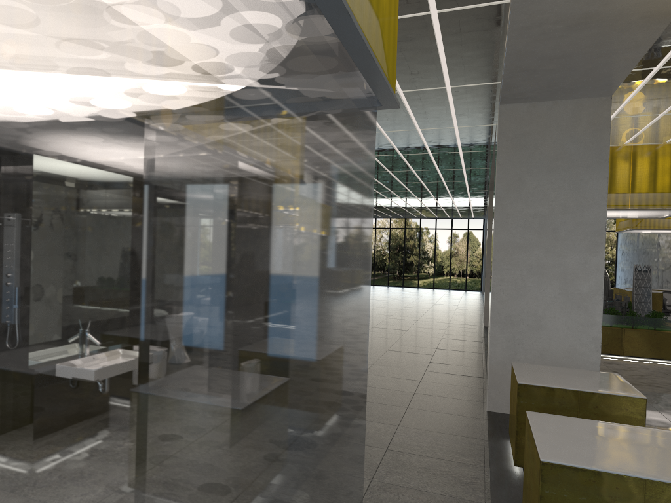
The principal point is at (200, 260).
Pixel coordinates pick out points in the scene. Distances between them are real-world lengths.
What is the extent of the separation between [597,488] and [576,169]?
6.87 metres

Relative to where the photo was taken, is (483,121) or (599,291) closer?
(599,291)

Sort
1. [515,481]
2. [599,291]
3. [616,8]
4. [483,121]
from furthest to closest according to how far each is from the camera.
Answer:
[483,121] > [599,291] > [515,481] > [616,8]

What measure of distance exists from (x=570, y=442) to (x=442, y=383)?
7.51m

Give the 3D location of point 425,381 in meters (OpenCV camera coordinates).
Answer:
(4.83, 2.60, 11.98)

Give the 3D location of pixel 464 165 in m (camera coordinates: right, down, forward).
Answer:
(9.38, -3.35, 19.79)

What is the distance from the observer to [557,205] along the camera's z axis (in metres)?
9.36

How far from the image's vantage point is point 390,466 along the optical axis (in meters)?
7.08

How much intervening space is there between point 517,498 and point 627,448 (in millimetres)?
2023

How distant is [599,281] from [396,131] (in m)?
6.73

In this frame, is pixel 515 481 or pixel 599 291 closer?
pixel 515 481

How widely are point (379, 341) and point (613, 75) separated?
10630 millimetres

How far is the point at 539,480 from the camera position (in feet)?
14.1

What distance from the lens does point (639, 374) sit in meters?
13.5

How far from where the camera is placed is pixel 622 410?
21.2 ft

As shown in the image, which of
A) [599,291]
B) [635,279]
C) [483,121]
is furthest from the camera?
[635,279]

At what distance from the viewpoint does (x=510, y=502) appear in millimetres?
6153

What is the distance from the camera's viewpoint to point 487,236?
2207cm

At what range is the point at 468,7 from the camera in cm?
721

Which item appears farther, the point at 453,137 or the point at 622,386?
the point at 453,137

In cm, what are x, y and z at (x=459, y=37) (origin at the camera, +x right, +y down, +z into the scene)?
(380, -326, 817)

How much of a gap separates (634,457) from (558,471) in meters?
0.72

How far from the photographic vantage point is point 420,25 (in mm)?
7794
